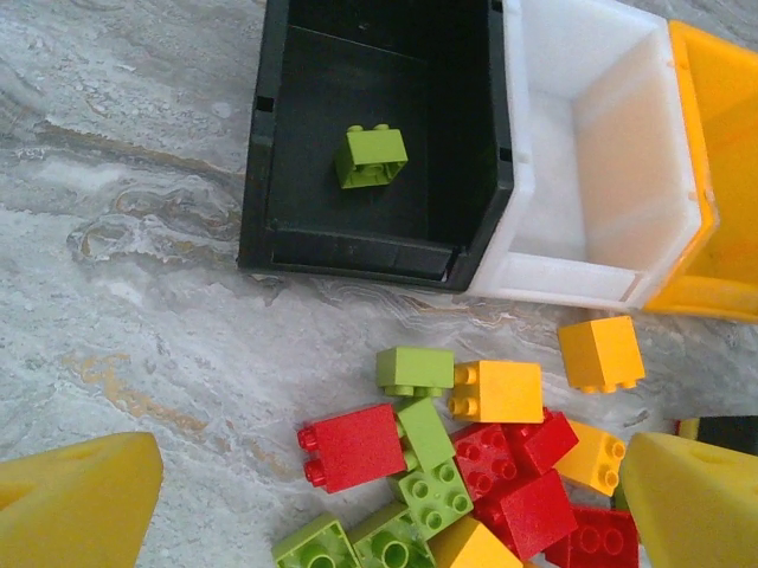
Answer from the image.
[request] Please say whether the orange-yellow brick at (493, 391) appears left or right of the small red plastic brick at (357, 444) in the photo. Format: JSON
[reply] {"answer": "right"}
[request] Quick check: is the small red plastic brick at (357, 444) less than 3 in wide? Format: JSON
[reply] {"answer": true}
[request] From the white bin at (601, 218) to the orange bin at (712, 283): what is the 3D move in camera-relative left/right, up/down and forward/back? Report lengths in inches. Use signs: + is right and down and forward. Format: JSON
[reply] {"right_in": 2.4, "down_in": 1.8, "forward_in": -0.9}
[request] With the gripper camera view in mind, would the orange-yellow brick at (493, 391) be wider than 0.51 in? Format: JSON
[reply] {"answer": true}
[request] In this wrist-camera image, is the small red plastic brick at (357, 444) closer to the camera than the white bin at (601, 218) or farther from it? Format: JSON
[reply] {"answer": "closer"}
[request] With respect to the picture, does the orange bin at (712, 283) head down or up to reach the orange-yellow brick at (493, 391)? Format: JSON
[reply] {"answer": "down"}
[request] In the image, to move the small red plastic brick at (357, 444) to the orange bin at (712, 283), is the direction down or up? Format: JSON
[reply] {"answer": "up"}
